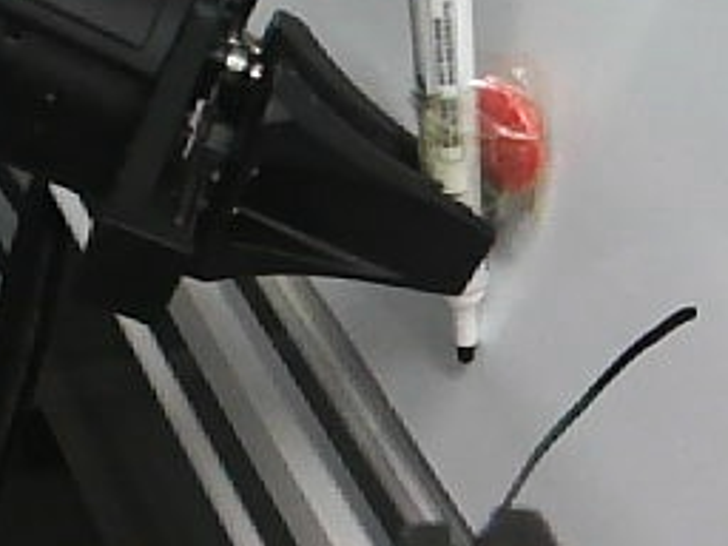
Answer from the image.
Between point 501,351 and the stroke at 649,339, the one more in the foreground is the stroke at 649,339.
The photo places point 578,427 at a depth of 35 centimetres.
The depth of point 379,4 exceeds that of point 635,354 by 8 centimetres.
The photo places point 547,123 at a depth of 35 centimetres.
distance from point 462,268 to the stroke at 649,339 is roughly 5 centimetres
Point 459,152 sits 37 centimetres from the camera.
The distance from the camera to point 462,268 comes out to 35 centimetres.
